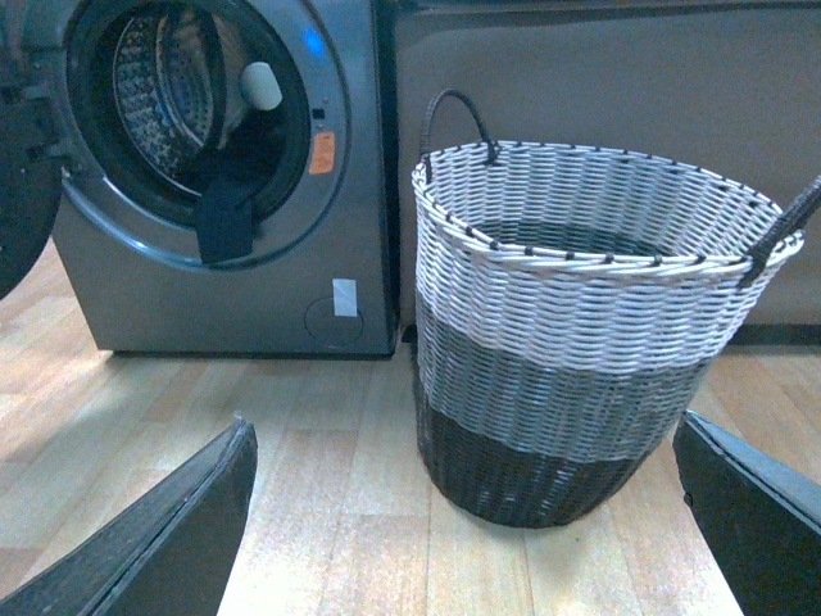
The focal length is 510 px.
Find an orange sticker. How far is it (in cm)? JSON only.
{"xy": [326, 140], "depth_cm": 76.9}
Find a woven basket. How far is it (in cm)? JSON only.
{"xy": [543, 295], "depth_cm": 49.8}
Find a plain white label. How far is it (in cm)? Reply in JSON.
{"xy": [347, 307], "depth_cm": 90.4}
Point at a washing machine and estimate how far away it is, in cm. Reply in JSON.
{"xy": [198, 266], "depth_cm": 88.6}
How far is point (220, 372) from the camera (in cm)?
101.5
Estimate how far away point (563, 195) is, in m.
0.766
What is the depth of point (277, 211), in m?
0.832
